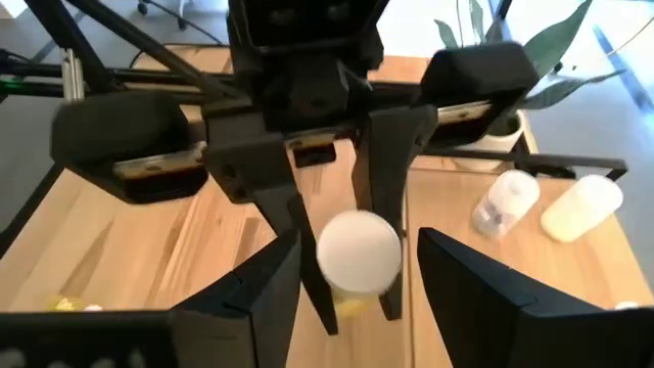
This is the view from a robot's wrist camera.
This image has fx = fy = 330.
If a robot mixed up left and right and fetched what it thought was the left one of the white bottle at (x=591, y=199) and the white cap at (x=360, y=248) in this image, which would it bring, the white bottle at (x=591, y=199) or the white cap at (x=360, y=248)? the white bottle
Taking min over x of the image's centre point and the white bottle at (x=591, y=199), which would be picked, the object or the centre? the centre
